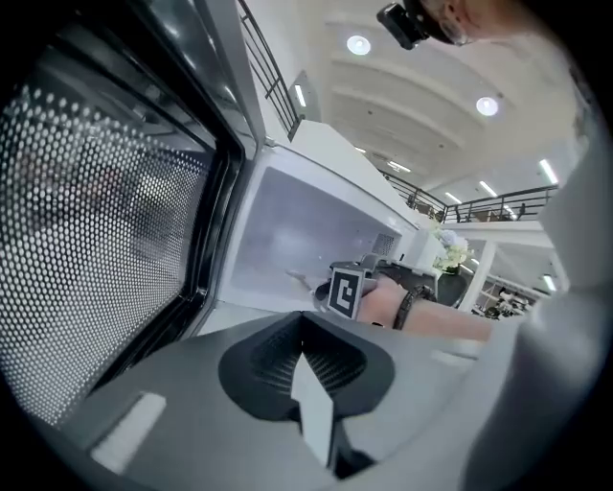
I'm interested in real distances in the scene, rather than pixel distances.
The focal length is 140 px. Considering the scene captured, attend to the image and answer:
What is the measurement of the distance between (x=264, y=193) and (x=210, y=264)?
0.108 metres

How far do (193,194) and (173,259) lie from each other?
5.7 cm

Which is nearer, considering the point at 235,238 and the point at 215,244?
the point at 215,244

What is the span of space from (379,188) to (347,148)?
1.163 m

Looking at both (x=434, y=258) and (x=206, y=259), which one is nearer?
(x=206, y=259)

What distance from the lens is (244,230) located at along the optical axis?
186 millimetres

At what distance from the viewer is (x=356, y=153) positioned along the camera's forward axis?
2.828m

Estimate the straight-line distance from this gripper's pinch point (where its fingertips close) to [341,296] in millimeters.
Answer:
57

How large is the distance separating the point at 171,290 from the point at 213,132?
5.26 inches

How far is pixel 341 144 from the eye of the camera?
9.220 feet

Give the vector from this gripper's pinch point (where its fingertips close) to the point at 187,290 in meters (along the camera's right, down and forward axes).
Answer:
(-0.130, -0.005, 0.015)

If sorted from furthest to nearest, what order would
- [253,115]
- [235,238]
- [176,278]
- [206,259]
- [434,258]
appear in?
[434,258]
[235,238]
[206,259]
[176,278]
[253,115]

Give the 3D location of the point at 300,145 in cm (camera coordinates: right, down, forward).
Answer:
(-6.9, -225.1, 291.0)

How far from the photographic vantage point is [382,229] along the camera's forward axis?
0.267 metres

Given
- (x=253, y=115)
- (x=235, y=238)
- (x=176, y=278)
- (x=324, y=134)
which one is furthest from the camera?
(x=324, y=134)

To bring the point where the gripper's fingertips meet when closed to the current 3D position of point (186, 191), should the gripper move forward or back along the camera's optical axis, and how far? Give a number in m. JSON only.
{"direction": "back", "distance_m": 0.026}

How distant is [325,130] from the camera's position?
111.04 inches

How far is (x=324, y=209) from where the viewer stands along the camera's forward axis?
218 millimetres

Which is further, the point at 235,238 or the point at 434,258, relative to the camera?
the point at 434,258

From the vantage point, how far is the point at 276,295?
0.761 ft

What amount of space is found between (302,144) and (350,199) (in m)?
3.486

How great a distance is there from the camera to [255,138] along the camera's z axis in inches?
4.37

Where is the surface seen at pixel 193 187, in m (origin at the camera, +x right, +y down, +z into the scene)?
(-0.083, -0.043, 0.091)

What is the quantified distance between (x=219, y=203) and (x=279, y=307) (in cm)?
18.9

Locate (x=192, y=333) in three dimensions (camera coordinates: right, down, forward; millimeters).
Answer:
(-112, 91, 112)

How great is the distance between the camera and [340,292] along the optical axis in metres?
0.157

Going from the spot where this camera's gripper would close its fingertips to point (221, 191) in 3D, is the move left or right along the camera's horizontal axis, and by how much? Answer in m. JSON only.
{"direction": "left", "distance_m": 0.082}
